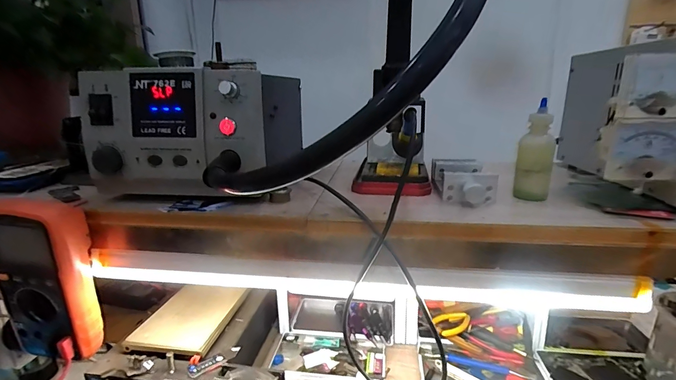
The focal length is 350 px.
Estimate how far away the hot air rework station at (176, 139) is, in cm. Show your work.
Endpoints: (81, 131), (301, 131)
Real size ~ 28.4 cm
Size in pixels = 301 - 81 = 220 px
Distance from the camera = focal length * real size / size in pixels = 350 * 28.4 / 220 = 45.2 cm
